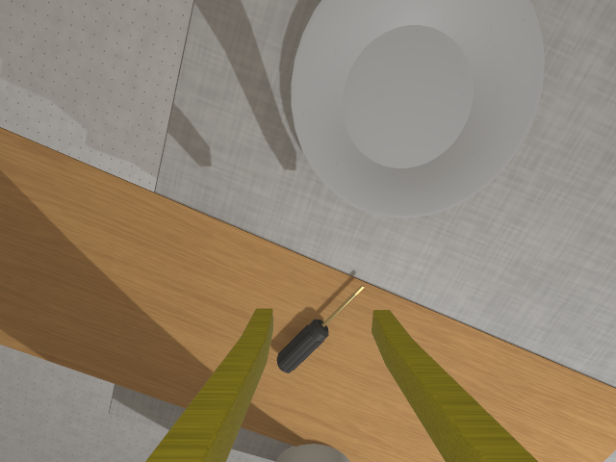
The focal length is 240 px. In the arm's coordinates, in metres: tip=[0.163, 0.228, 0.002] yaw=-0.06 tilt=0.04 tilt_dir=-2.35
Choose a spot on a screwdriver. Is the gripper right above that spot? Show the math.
Screwdriver: pixel (308, 340)
Where the gripper would land: (317, 253)
Gap right in the picture ≈ -0.007 m
Gap up in the picture ≈ -0.072 m
Picture right, in the arm's axes = (cos(yaw), sin(yaw)) = (cos(-0.06), sin(-0.06)) = (0.998, -0.060)
Picture up, in the arm's axes = (-sin(yaw), cos(yaw)) = (0.060, 0.998)
Move = gap right · picture right + gap up · picture up = -0.007 · (0.998, -0.060) + (-0.072) · (0.060, 0.998) = (-0.011, -0.071) m
New position = tip + move = (0.163, 0.228) + (-0.011, -0.071) = (0.152, 0.157) m
Length of the move = √((-0.011)² + (-0.071)²) = 0.072 m
Lined up (within 0.02 m)? 0.072 ≥ 0.02, so no
